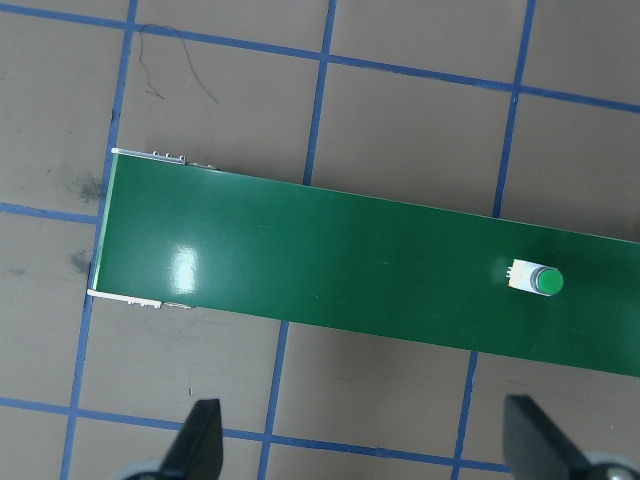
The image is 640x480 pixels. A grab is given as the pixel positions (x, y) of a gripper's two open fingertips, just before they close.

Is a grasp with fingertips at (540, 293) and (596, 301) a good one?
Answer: No

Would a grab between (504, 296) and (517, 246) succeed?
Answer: No

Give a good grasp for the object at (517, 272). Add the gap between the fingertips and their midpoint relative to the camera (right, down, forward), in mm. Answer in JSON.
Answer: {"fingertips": [[529, 300], [538, 254]], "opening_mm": 50, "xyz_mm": [222, 43, 494]}

